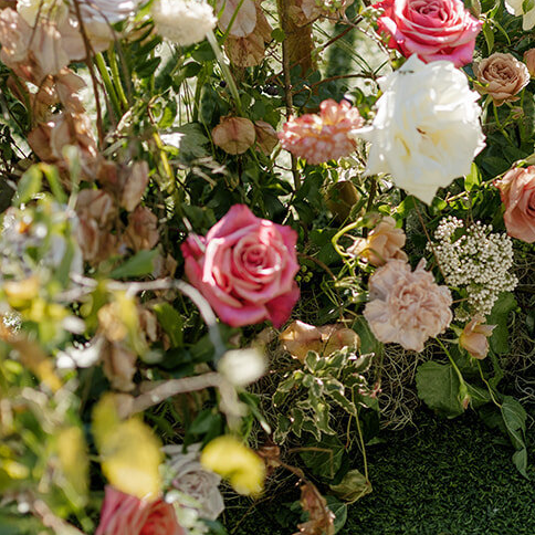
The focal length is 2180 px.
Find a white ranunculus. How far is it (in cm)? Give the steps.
Position in the image: (426, 128)
Opposite edges: (409, 193), (440, 59)
Span in the image = √((440 − 409)² + (193 − 59)²) = 138 px
Physical span ≈ 9.1 cm
Depth = focal length × physical span ÷ span in the image = 2180 × 9.1 ÷ 138 = 143.8 cm
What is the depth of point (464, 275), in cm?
154.7
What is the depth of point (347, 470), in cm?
162.5
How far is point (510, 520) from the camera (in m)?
1.604
